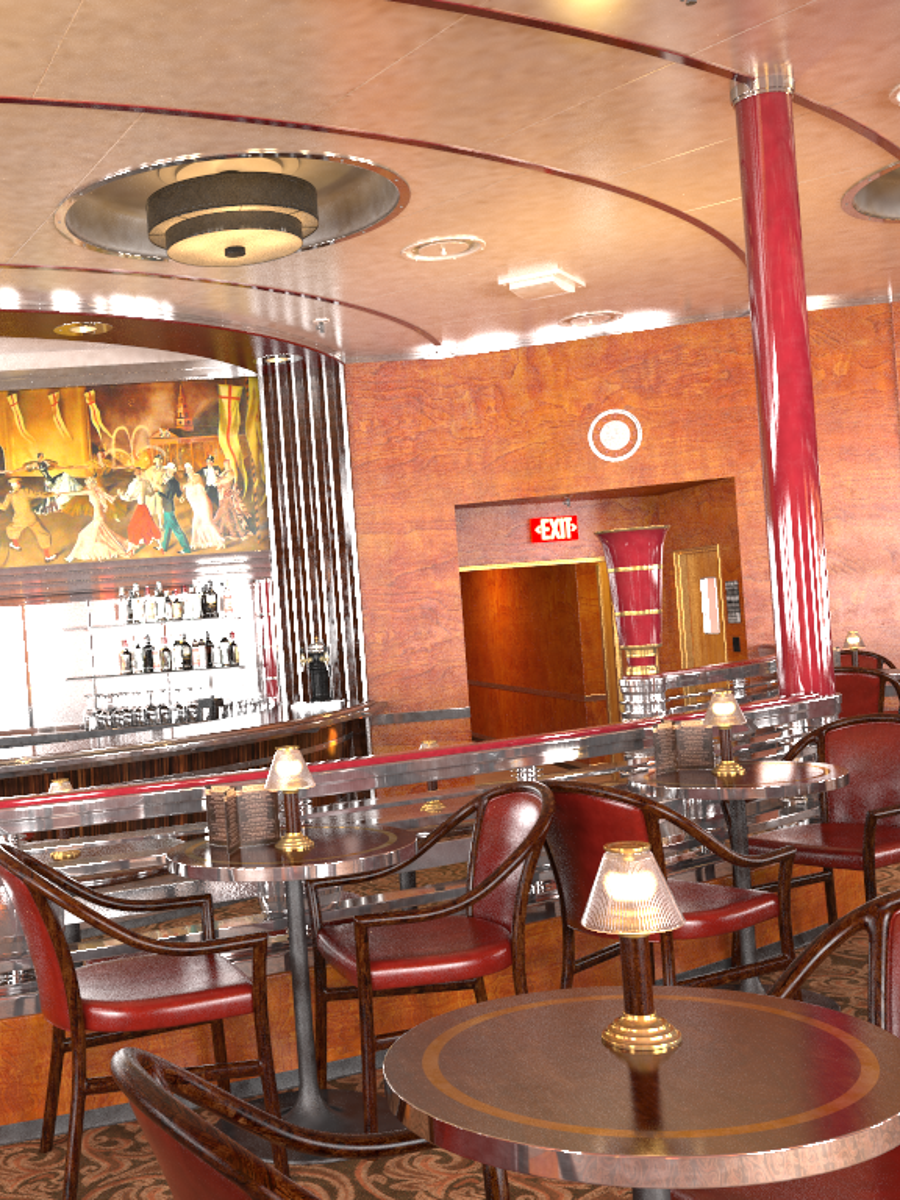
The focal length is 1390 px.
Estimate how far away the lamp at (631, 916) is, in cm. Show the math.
Edge pixels: (632, 841), (632, 1053)
True span: about 27.3 cm
Span in pixels = 1053 - 841 = 212 px
Depth = focal length * true span / span in pixels = 1390 * 27.3 / 212 = 179.0 cm
